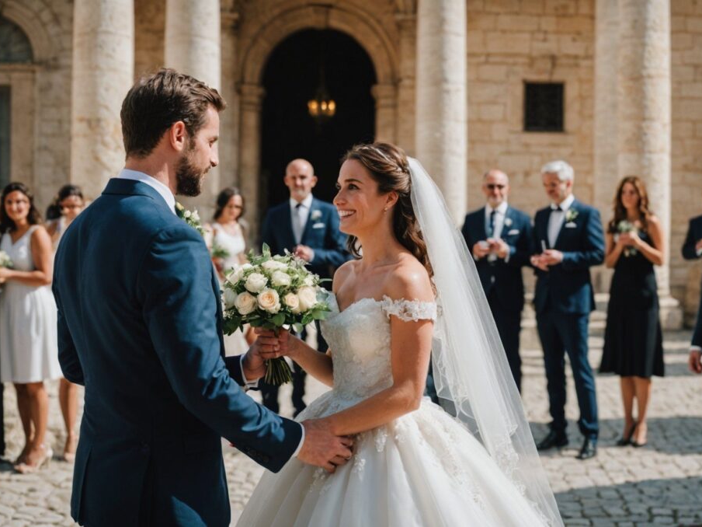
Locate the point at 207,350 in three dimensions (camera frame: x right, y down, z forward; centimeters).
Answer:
(-44, 26, 265)

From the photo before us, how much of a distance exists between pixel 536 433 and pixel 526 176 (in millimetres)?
10664

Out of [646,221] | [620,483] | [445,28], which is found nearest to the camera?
[620,483]

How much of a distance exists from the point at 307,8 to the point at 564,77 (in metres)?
5.70

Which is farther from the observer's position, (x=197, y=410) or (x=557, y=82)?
(x=557, y=82)

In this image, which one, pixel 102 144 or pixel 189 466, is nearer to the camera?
pixel 189 466

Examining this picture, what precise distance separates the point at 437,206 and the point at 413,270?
0.37 metres

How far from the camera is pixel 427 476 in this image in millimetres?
3137

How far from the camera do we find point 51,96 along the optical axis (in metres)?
17.3

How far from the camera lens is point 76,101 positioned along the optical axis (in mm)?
11352

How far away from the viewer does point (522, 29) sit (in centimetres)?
1814

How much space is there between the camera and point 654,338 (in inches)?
311

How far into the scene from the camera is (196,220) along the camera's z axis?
3.36 m

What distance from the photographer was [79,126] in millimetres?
11318

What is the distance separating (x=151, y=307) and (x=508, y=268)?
591 centimetres

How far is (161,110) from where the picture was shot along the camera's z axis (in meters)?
2.77

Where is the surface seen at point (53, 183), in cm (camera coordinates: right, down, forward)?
(-591, -160, 1745)

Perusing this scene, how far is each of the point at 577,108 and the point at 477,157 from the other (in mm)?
2433

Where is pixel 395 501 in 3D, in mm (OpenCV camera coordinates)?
(159, 847, 3054)

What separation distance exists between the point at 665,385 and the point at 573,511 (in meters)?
5.53

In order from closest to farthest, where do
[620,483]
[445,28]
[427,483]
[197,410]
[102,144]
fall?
[197,410], [427,483], [620,483], [102,144], [445,28]

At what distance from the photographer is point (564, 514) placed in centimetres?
586

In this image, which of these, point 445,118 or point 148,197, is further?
point 445,118
